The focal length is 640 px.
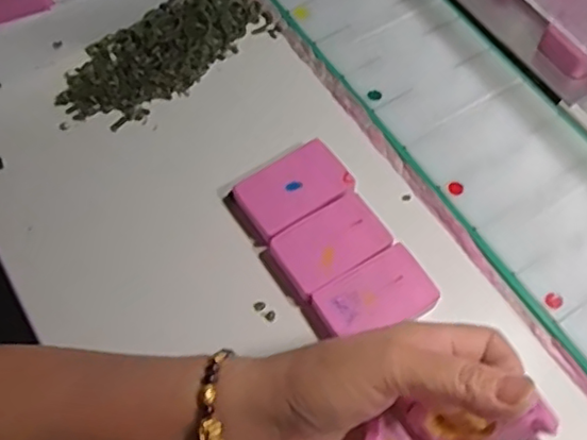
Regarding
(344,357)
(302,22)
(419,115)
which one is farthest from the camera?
(302,22)

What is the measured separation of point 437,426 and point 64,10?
1.234 feet

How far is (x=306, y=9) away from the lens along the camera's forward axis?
20.00 inches

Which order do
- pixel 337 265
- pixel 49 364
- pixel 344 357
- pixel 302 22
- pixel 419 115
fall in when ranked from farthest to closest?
1. pixel 302 22
2. pixel 419 115
3. pixel 337 265
4. pixel 49 364
5. pixel 344 357

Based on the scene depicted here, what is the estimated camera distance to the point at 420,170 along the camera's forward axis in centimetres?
44.0

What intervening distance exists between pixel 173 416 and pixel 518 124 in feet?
1.019

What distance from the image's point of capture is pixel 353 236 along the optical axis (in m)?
0.401

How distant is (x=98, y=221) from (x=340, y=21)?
24.1 centimetres

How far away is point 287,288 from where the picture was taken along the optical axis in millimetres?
403

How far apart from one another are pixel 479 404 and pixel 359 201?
0.188m

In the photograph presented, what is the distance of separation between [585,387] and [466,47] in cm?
26.3

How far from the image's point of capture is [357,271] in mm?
390

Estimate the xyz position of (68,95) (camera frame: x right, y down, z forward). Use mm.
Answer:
(-163, -91, 471)

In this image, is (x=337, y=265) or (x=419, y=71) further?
(x=419, y=71)

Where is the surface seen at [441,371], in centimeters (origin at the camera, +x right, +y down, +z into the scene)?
(6.0, 6.1, 25.4)

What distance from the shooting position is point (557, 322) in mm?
387

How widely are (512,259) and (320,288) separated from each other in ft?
0.416

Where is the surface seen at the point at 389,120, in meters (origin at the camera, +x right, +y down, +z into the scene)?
(0.070, -0.072, 0.458)

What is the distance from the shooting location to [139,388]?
0.306 m

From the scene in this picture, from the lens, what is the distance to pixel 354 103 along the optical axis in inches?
18.47

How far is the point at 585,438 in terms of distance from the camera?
14.18 inches

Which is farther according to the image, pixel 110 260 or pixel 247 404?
pixel 110 260

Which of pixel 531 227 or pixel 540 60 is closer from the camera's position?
pixel 531 227
